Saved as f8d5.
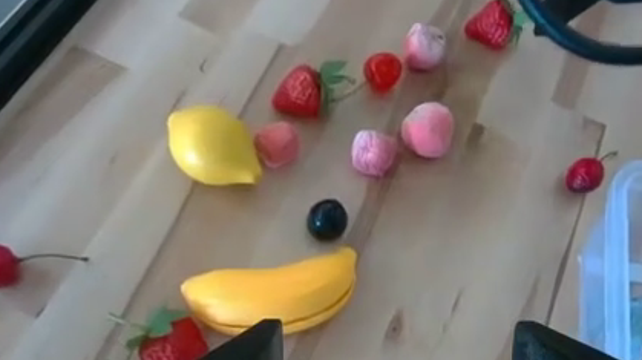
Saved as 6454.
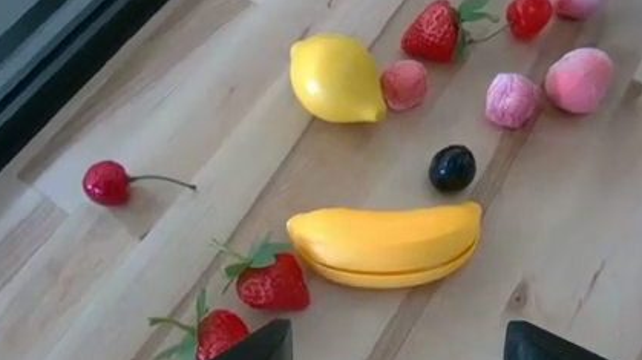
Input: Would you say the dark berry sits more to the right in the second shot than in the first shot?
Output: Yes.
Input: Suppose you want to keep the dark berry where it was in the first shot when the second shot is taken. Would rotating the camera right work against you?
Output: No.
